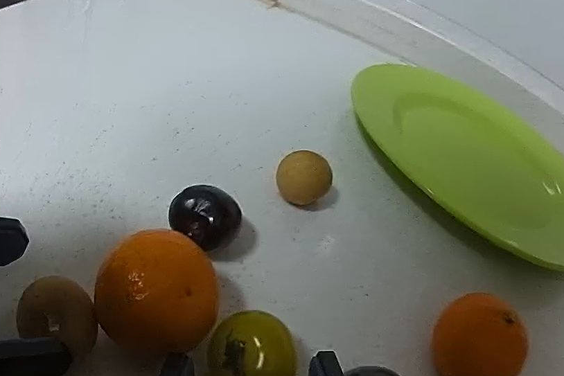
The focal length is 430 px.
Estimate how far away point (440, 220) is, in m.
0.220
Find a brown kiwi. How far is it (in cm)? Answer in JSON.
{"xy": [55, 316], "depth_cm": 11.3}
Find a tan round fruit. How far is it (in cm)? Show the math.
Location: (302, 178)
Opposite edges: (282, 198), (323, 157)
Apparent span = sqrt((323 - 282)^2 + (198 - 157)^2) = 58 px
Actual span ≈ 2.7 cm
Depth = focal length * actual span / apparent span = 430 * 2.7 / 58 = 20.0 cm
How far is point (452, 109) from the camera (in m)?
0.313
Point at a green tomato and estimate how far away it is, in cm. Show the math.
Location: (252, 356)
Opposite edges: (206, 363), (297, 354)
Apparent span = sqrt((297 - 206)^2 + (363 - 354)^2) = 91 px
Actual span ≈ 2.7 cm
Depth = focal length * actual span / apparent span = 430 * 2.7 / 91 = 12.8 cm
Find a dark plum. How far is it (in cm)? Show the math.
Location: (205, 216)
Opposite edges: (176, 196), (235, 234)
Apparent span = sqrt((235 - 176)^2 + (234 - 196)^2) = 70 px
Actual span ≈ 2.7 cm
Depth = focal length * actual span / apparent span = 430 * 2.7 / 70 = 16.6 cm
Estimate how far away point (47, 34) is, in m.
0.279
